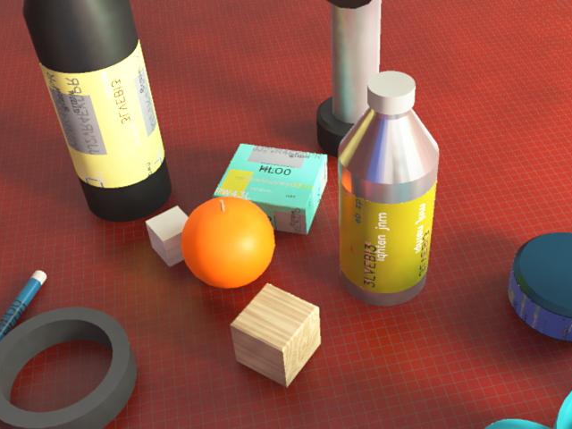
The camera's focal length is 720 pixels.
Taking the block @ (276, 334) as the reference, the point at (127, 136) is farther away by 10 cm.
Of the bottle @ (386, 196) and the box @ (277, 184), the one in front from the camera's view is the bottle.
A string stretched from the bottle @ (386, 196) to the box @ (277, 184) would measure 16 cm.
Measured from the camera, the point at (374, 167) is 46 cm away.
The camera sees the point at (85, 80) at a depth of 54 cm.
